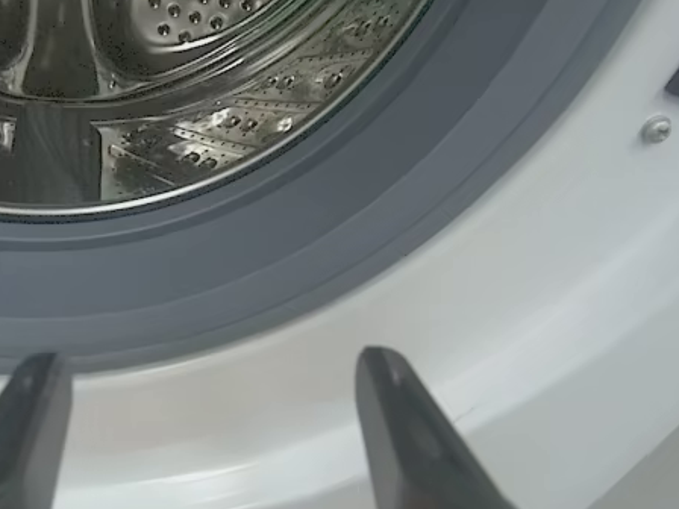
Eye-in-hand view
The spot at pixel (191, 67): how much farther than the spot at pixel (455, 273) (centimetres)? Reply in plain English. 28.3 cm behind.
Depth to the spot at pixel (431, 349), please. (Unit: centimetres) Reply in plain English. Estimated at 27.9 cm.
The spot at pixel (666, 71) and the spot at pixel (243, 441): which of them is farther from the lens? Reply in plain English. The spot at pixel (243, 441) is further away.
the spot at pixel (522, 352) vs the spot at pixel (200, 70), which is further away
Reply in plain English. I think the spot at pixel (200, 70).
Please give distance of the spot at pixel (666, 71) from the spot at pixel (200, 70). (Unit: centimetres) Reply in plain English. Approximately 37.6 cm.
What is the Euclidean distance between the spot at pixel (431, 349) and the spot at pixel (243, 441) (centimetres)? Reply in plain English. Straight line: 7.8 cm.
